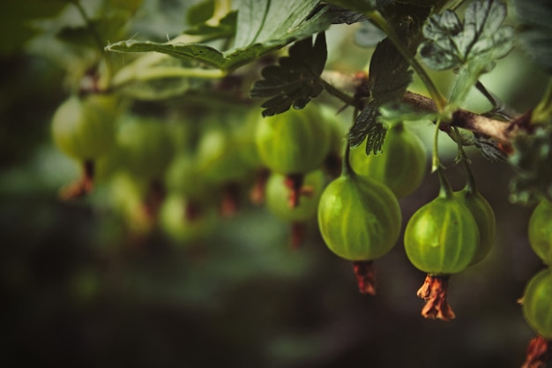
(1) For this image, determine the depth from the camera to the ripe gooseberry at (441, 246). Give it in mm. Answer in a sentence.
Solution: The image puts the ripe gooseberry at (441, 246) at a depth of 167 mm.
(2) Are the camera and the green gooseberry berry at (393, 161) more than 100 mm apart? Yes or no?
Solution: yes
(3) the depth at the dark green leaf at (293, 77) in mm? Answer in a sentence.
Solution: Measured from the camera, the dark green leaf at (293, 77) is 181 mm away.
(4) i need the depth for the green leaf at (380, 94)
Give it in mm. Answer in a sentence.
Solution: From the viewpoint of this photo, the green leaf at (380, 94) is 172 mm away.
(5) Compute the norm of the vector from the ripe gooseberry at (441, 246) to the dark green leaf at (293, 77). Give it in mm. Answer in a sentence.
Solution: The vector from the ripe gooseberry at (441, 246) to the dark green leaf at (293, 77) has a length of 48 mm.
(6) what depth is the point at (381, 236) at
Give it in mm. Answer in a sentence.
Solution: Relative to the camera, the point at (381, 236) sits at a depth of 178 mm.
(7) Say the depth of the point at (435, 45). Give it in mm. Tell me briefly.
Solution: The depth of the point at (435, 45) is 163 mm.
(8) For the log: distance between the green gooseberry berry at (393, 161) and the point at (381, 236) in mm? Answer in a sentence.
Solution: A string stretched from the green gooseberry berry at (393, 161) to the point at (381, 236) would measure 20 mm.
